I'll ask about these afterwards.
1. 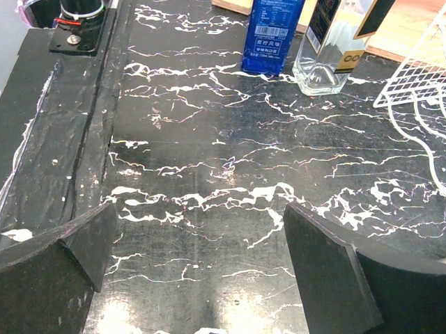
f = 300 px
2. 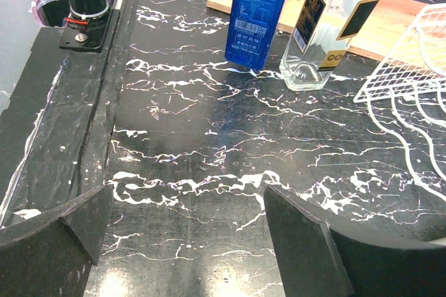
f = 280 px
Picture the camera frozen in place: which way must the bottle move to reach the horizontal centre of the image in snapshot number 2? Left.
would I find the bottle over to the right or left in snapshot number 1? Right.
